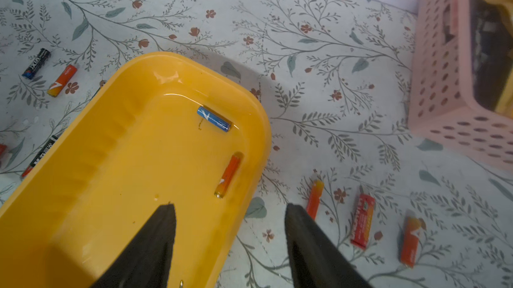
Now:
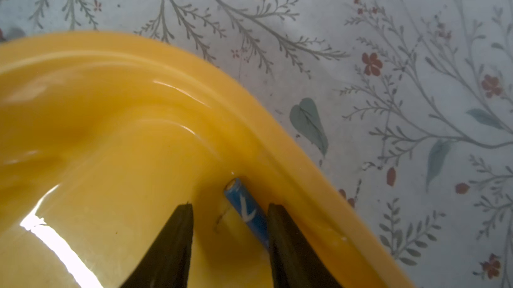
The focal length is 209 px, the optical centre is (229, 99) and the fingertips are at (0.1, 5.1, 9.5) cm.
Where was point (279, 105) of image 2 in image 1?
[215, 68]
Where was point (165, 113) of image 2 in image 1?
[167, 91]
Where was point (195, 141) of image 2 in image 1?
[181, 98]
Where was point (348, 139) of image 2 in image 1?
[248, 69]
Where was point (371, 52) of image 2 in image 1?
[246, 36]
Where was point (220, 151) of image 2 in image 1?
[193, 97]
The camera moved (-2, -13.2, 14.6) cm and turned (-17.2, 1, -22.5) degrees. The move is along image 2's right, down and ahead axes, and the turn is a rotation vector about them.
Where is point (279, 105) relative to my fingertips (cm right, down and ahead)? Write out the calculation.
Same point in image 1: (215, 68)
Lens distortion: small
With the camera's turn undone = (215, 68) rotated by (17.2, -1, 22.5) degrees = (237, -4)
Parallax in y = -4 - 105 = -109 px
Pixels from centre = -4 - 99 = -103 px
Depth = (focal length · move down - pixels from centre · move ahead) / parallax = (209 · (-13.2) - (-103) · 14.6) / (-109) = (-2758.8 - (-1503.8)) / (-109) = -1255 / (-109) = 11.5 cm
Right of the camera = (x - centre x) · depth / focal length = (279 - 229) · 11.5 / 209 = 2.8 cm
Down from the camera = (y - centre y) · depth / focal length = (105 - 99) · 11.5 / 209 = 0.3 cm
From the fingertips = (right, down, depth) - fingertips = (2.8, 0.3, 11.5) - (0.1, 5.1, 9.5) = (2.7, -4.8, 2.0) cm
Between the fingers? no
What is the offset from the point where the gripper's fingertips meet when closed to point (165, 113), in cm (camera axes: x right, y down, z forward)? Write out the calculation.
Same point in image 1: (167, 91)
Lens distortion: small
With the camera's turn undone = (167, 91) rotated by (17.2, -1, 22.5) degrees = (179, 0)
Parallax in y = 0 - 113 = -113 px
Pixels from centre = 0 - 99 = -99 px
Depth = (focal length · move down - pixels from centre · move ahead) / parallax = (209 · (-13.2) - (-99) · 14.6) / (-113) = (-2758.8 - (-1445.4)) / (-113) = -1313.4 / (-113) = 11.6 cm
Right of the camera = (x - centre x) · depth / focal length = (165 - 229) · 11.6 / 209 = -3.6 cm
Down from the camera = (y - centre y) · depth / focal length = (113 - 99) · 11.6 / 209 = 0.8 cm
From the fingertips = (right, down, depth) - fingertips = (-3.6, 0.8, 11.6) - (0.1, 5.1, 9.5) = (-3.7, -4.3, 2.1) cm
Between the fingers? no
